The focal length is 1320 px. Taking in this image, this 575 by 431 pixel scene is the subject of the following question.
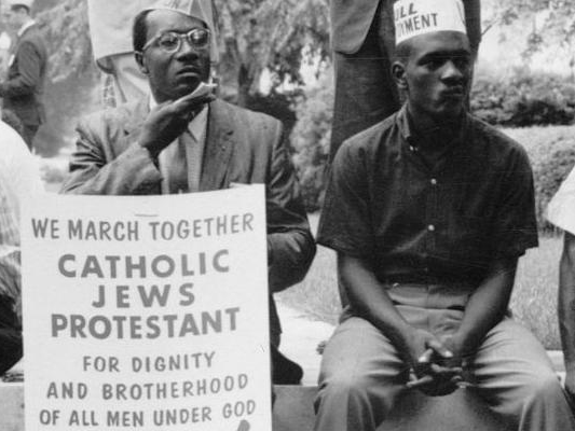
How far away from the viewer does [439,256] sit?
4.03 meters

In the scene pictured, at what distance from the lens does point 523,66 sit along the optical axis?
714 cm

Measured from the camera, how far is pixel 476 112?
7.33m

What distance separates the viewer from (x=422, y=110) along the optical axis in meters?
4.02

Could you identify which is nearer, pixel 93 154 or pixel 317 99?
pixel 93 154

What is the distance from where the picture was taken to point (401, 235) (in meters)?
4.07

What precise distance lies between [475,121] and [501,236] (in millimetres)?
368

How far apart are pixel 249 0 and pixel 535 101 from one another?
1.71 meters

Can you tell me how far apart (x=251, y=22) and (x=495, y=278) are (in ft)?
8.41

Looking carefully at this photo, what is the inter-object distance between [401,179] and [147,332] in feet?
3.52

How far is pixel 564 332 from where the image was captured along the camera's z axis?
156 inches

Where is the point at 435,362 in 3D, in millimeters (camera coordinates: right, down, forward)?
(421, 419, 3755)

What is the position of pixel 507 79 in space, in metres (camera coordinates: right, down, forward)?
(1.20, -0.74, 7.16)

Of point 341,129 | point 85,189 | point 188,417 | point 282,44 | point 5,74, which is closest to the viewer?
point 188,417

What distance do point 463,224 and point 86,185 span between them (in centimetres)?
114

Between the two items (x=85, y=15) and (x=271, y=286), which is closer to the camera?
(x=271, y=286)

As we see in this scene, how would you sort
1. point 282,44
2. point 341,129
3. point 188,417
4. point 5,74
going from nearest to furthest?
point 188,417
point 341,129
point 282,44
point 5,74

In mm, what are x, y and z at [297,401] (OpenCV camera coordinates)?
(31, 592, 4207)

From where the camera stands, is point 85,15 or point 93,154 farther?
point 85,15

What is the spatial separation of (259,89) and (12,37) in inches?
65.6

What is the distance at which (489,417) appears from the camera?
3915 mm

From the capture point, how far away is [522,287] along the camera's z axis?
596 centimetres

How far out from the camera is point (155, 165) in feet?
13.2
